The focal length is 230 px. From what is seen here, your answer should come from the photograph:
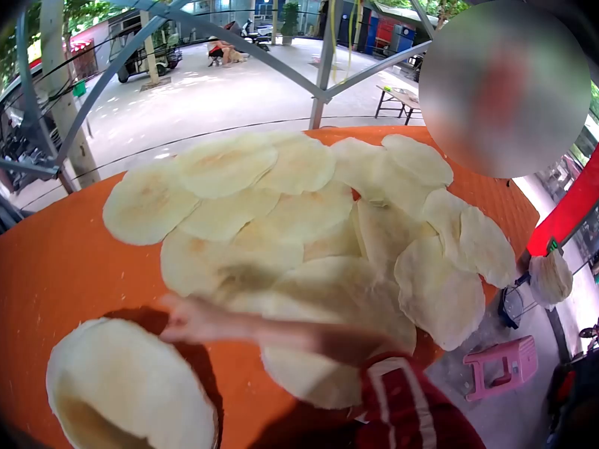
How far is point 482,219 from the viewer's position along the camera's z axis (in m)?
0.812

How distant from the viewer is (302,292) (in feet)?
1.726

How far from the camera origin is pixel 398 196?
2.560 ft

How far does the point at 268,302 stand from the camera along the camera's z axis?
1.627 feet

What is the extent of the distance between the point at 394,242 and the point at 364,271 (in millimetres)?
158

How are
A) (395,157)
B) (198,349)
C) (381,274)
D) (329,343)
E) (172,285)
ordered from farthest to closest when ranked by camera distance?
(395,157)
(381,274)
(172,285)
(198,349)
(329,343)

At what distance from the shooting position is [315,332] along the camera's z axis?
26.8cm

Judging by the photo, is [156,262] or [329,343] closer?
[329,343]

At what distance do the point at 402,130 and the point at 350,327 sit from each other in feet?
4.088

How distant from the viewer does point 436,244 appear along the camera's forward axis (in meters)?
0.675

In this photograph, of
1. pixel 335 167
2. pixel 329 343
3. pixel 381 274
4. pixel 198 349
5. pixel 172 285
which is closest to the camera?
pixel 329 343

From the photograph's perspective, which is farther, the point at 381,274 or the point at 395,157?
the point at 395,157

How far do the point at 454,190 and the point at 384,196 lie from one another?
0.458 meters

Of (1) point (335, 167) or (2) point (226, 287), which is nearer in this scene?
(2) point (226, 287)

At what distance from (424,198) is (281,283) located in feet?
2.099

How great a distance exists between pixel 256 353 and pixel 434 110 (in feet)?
3.334

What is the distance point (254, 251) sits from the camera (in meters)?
0.571

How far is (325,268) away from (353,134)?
0.735m

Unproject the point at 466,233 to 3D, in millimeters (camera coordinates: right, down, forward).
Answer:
(657, 36, 732)

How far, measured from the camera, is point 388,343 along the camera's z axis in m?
0.265

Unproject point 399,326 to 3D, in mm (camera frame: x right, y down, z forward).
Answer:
(251, 257, 498)

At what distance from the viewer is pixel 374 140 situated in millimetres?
1009

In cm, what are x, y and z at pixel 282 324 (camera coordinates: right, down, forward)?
(-2.2, 12.5, 26.9)
